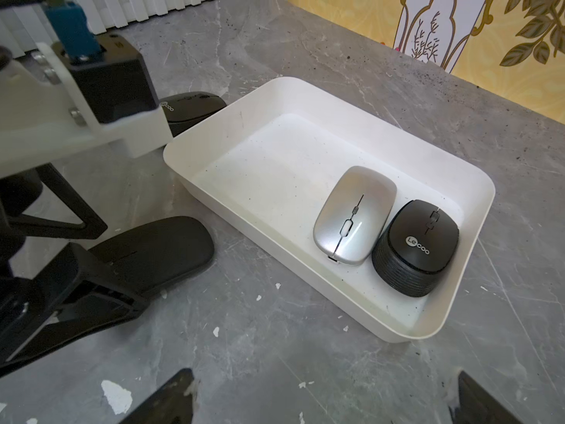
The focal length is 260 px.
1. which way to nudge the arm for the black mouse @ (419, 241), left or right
Right.
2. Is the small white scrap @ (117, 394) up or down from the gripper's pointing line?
Down.
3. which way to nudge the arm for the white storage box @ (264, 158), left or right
Left.
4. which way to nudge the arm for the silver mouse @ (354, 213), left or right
Right.
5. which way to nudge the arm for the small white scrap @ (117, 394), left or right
Left.
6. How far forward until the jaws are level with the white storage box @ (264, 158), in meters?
0.247 meters.
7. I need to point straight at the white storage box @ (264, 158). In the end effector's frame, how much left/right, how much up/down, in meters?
Left: 0.060 meters, then up: 0.024 meters.
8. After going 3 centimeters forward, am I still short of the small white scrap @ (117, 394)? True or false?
True.
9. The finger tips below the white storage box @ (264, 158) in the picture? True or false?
True.
